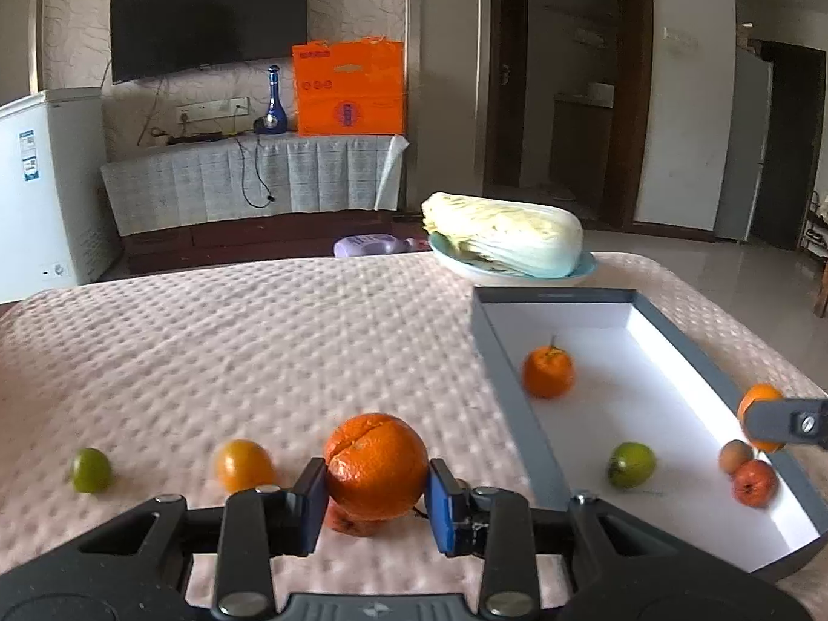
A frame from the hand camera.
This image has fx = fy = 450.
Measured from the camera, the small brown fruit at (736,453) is 229 millimetres away.
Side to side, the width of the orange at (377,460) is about 33 millimetres.
